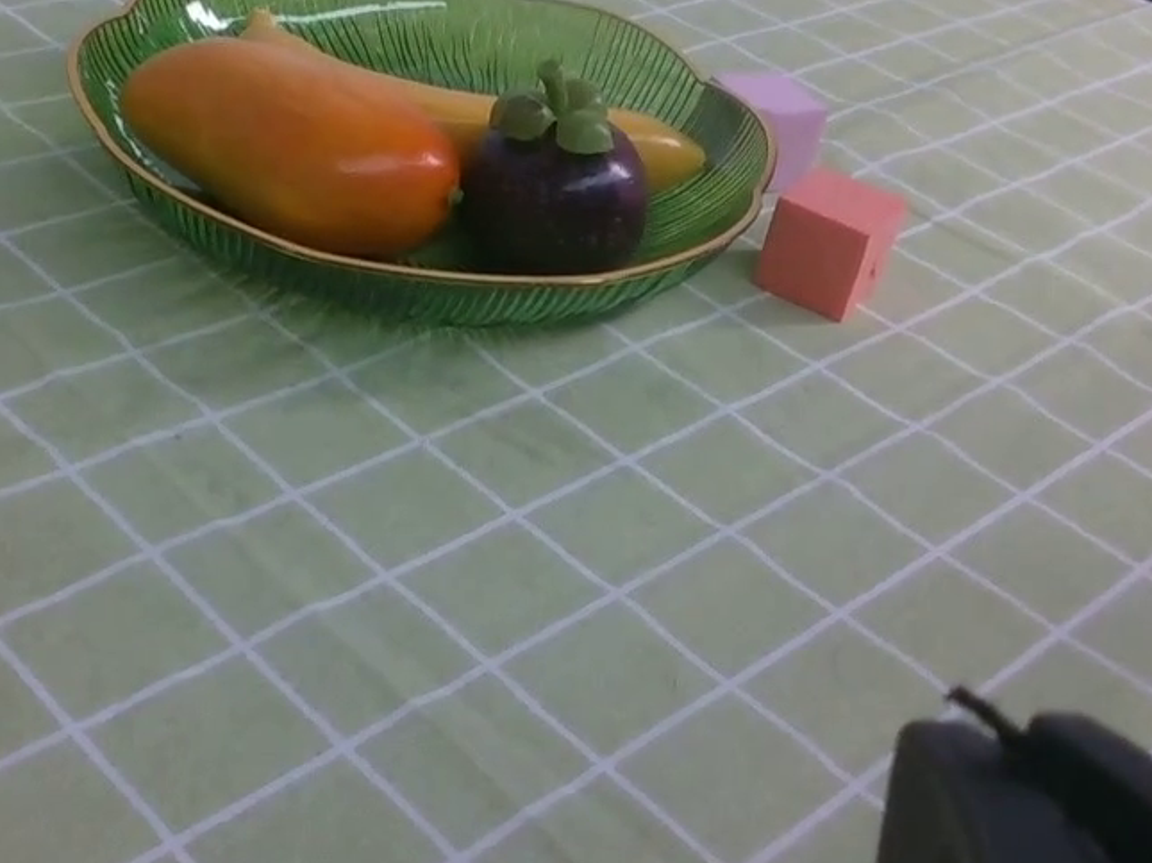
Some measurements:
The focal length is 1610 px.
Q: Pushed sideways the long way to the frame's border, which border does the gourd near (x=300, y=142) hit, right or left?
A: right
Q: On which side should I place a label so it sits over the gourd, right or left?
A: left
